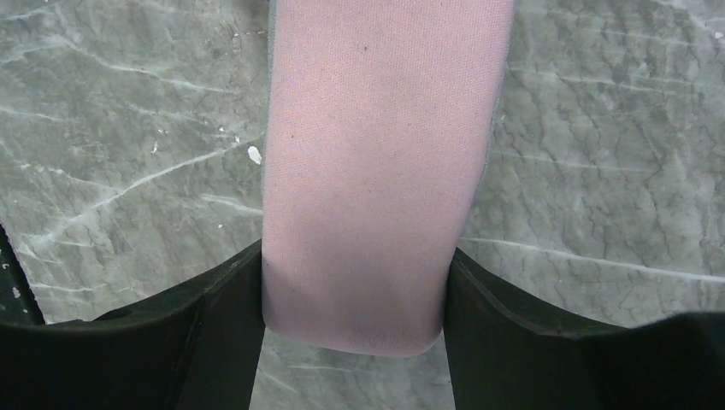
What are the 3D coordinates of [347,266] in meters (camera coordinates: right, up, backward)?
(-0.007, -0.020, -0.117)

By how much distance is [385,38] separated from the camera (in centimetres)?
10.1

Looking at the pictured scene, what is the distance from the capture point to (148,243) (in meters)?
0.177

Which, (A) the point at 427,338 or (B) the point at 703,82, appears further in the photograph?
(B) the point at 703,82

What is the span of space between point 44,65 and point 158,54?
54mm

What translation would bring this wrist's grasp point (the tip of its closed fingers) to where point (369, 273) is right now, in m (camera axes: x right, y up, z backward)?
(0.006, -0.004, 0.032)

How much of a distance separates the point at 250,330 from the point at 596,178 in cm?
15.0

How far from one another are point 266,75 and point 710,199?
0.197 metres

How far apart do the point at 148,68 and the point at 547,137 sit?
175 millimetres

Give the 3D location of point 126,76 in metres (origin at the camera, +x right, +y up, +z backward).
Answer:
(-0.107, 0.056, -0.162)

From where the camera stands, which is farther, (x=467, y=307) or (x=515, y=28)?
(x=515, y=28)

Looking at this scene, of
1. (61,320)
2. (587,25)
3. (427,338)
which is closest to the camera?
(427,338)

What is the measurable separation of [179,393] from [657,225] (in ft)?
0.616

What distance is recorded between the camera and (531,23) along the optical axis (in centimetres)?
14.8

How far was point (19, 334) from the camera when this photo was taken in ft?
0.139

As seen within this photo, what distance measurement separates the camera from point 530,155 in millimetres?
158

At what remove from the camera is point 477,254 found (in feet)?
0.551

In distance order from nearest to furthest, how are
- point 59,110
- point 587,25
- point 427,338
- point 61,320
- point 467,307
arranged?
point 467,307
point 427,338
point 587,25
point 59,110
point 61,320

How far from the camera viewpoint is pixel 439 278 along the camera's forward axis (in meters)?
0.118

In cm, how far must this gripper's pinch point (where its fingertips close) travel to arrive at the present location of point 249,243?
5.6

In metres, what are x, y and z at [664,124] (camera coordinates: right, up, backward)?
(0.122, 0.033, -0.152)

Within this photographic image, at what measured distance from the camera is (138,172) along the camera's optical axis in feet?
0.559

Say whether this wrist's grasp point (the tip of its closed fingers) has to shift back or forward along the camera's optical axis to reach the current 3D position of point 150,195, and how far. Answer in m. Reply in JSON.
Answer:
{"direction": "forward", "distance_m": 0.023}

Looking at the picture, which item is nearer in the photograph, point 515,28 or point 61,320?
point 515,28

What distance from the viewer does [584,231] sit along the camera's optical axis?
0.535ft

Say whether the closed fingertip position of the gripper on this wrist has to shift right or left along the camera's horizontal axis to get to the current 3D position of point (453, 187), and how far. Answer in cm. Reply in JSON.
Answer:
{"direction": "right", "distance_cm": 3.1}

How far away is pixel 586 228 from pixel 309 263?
0.407ft
